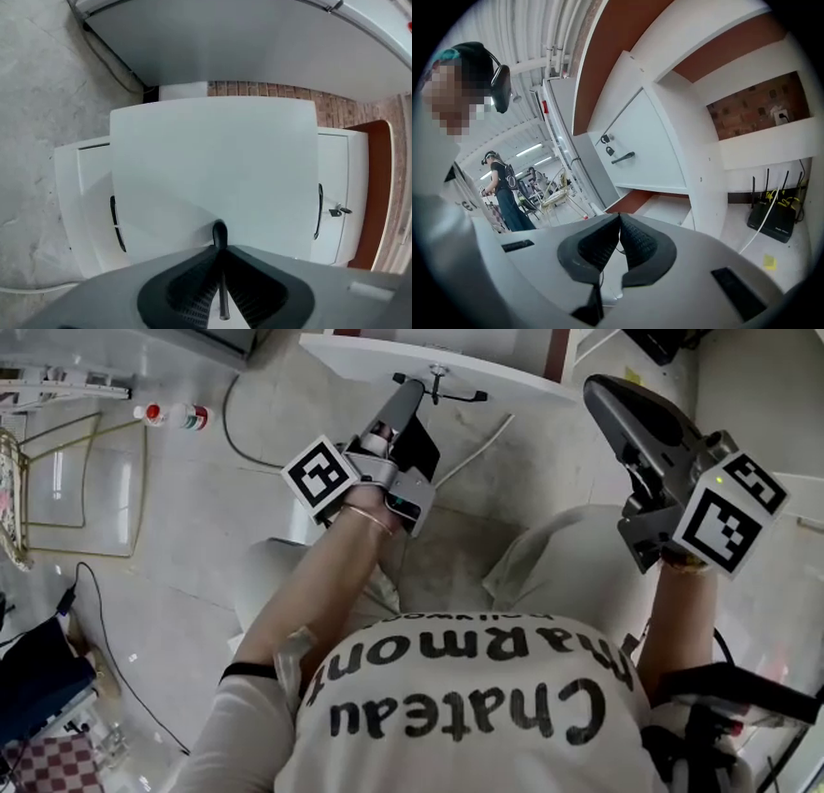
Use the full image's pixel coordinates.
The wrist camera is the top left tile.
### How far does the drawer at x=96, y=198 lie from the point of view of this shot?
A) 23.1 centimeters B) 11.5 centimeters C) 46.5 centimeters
A)

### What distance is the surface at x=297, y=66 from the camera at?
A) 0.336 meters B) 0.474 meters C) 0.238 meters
B)

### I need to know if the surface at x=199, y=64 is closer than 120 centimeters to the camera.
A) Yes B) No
A)

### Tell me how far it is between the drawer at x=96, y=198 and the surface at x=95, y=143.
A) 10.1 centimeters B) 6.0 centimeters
A)

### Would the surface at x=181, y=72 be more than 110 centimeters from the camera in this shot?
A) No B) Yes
A)

